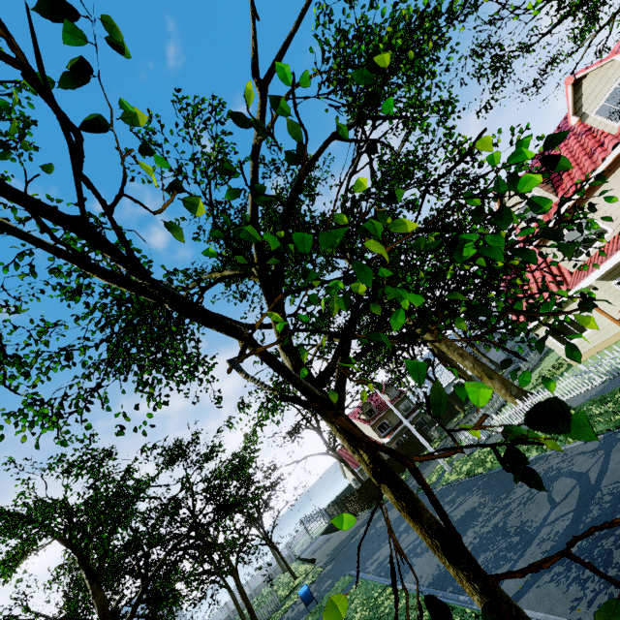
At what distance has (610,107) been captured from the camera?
40.3 feet

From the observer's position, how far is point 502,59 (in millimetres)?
22703

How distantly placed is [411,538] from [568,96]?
2192 cm

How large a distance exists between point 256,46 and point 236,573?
79.9 feet

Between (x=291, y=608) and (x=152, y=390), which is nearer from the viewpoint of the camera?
(x=152, y=390)

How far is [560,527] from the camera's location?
331 inches

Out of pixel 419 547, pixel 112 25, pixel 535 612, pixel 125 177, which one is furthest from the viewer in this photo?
pixel 419 547

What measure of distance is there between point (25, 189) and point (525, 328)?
570 cm

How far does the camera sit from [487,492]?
1382cm

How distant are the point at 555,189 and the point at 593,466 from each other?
1256cm

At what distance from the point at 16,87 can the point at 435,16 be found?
13071 millimetres

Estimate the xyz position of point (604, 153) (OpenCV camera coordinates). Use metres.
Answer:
(12.05, -6.41, 12.70)

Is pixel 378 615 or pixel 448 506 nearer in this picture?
pixel 378 615

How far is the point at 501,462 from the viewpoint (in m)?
1.02

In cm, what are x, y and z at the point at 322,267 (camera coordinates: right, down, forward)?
(150, -521, 3831)

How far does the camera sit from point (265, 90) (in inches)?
208

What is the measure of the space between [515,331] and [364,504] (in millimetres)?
36279

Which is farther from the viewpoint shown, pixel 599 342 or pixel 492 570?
pixel 599 342

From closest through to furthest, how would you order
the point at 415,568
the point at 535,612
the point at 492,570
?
the point at 535,612, the point at 492,570, the point at 415,568

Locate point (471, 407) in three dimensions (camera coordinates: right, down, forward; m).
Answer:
(19.53, 11.79, 37.53)

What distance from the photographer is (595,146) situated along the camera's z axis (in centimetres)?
1327

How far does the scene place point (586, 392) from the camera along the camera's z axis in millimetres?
14164

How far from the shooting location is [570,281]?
15.1m
